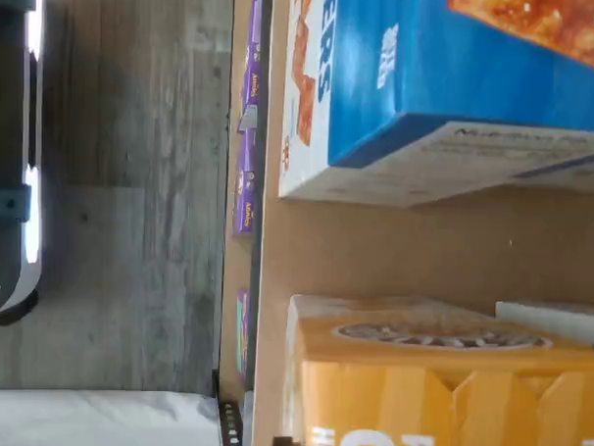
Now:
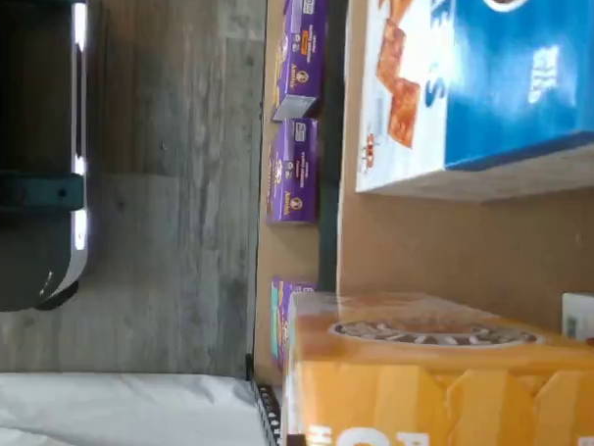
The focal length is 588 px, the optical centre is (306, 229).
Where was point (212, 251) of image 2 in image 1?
[178, 264]
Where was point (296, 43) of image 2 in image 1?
[257, 53]
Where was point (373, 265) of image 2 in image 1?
[298, 272]
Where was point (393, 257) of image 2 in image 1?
[318, 264]
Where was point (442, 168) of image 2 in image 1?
[328, 165]
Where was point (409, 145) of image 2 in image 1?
[308, 143]
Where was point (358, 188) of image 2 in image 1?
[280, 193]
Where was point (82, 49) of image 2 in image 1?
[38, 58]
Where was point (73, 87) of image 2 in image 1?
[24, 96]
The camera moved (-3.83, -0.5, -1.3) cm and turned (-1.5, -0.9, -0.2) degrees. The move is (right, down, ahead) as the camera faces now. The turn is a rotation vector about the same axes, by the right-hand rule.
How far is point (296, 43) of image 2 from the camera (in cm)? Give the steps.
Match in image 1: (257, 53)
Lens distortion: small
With the camera's turn undone = (257, 53) rotated by (1.5, 0.9, 0.2) degrees = (267, 36)
Shift in x = 267 − 296 = -29 px
Pixels from centre = 267 − 306 = -39 px
Depth = (focal length × move right − pixels from centre × move ahead) / shift = (588 × (-3.83) − (-39) × (-1.3)) / (-29) = (-2252.04 − 50.7) / (-29) = -2302.74 / (-29) = 79.4 cm
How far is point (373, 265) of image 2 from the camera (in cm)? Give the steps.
Match in image 1: (298, 272)
Lens distortion: small
With the camera's turn undone = (298, 272) rotated by (1.5, 0.9, 0.2) degrees = (307, 257)
Shift in x = 307 − 373 = -66 px
Pixels from centre = 307 − 306 = 1 px
Depth = (focal length × move right − pixels from centre × move ahead) / shift = (588 × (-3.83) − 1 × (-1.3)) / (-66) = (-2252.04 − (-1.3)) / (-66) = -2250.74 / (-66) = 34.1 cm
